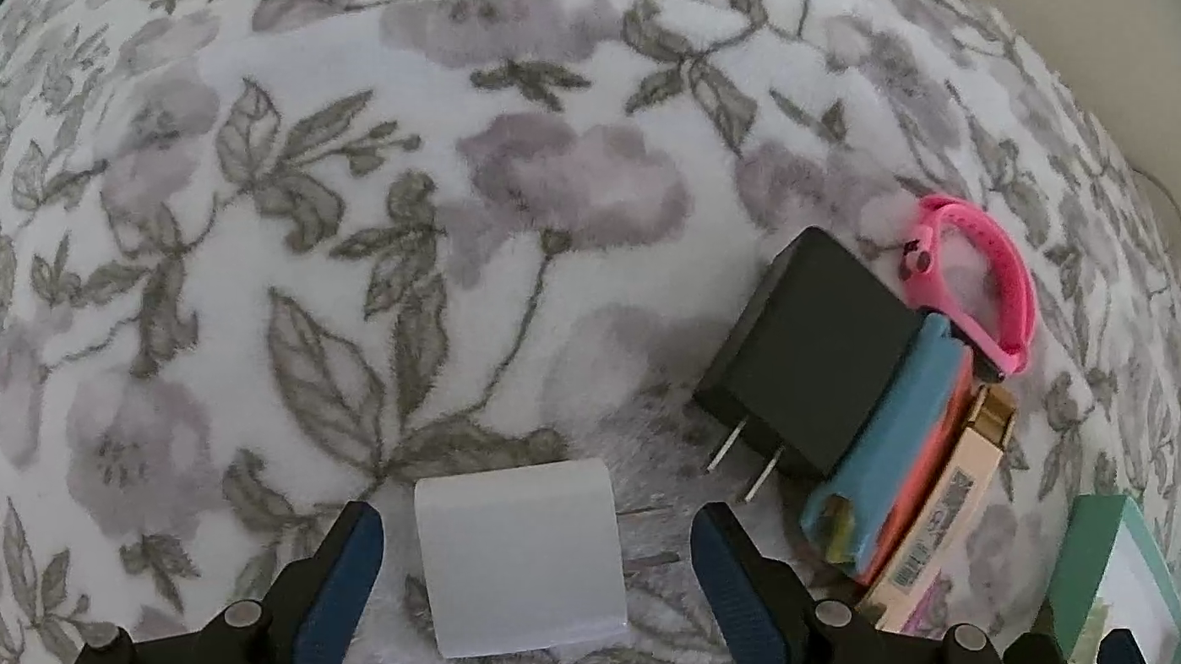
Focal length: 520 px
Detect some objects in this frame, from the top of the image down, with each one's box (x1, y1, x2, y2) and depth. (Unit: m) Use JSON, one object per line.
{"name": "black power adapter", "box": [694, 227, 922, 499], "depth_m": 0.111}
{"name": "small cardboard box", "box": [859, 386, 1015, 632], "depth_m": 0.104}
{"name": "white power adapter", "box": [415, 460, 627, 658], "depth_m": 0.108}

